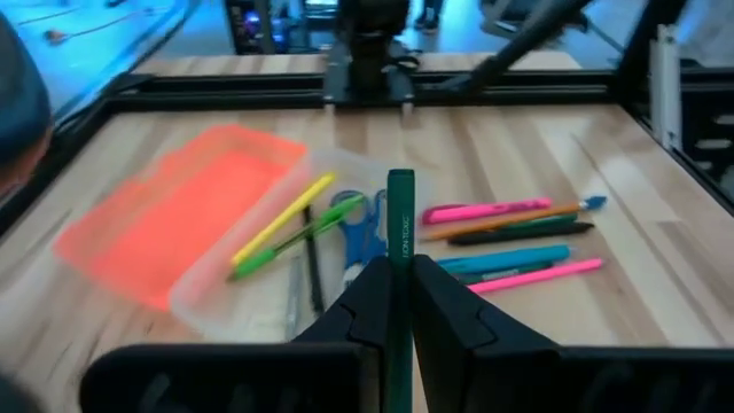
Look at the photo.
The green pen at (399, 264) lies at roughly ten centimetres from the camera.
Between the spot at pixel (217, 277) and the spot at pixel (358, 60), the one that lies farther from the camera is the spot at pixel (358, 60).
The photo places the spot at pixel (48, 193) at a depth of forty centimetres.
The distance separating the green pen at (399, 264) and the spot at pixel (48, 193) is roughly forty-seven centimetres.
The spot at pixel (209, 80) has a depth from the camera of fifty-five centimetres.
